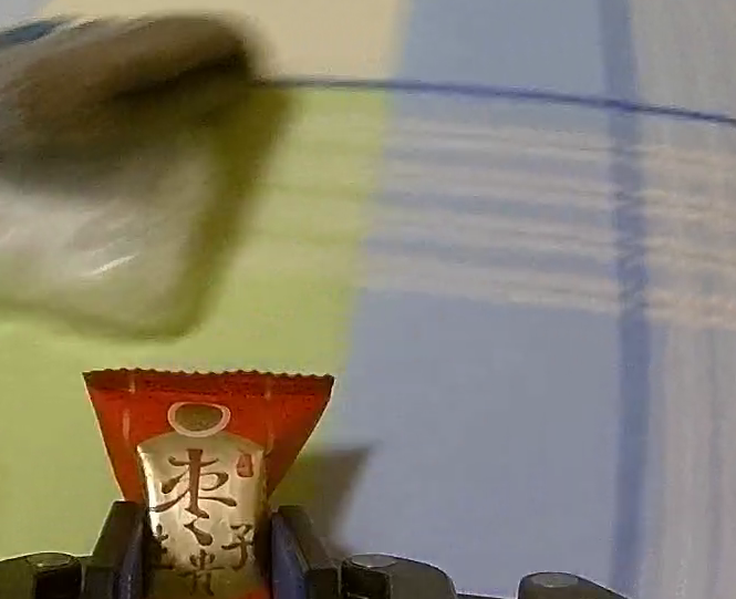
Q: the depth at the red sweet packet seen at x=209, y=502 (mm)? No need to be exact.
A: ~128 millimetres.
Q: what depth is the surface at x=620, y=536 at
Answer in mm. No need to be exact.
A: ~180 millimetres.
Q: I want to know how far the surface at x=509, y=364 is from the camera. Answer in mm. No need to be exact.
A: ~206 millimetres.
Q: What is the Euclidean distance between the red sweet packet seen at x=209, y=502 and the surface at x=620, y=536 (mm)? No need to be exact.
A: ~102 millimetres.
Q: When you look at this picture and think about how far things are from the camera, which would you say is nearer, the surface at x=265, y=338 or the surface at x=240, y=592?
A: The surface at x=240, y=592.
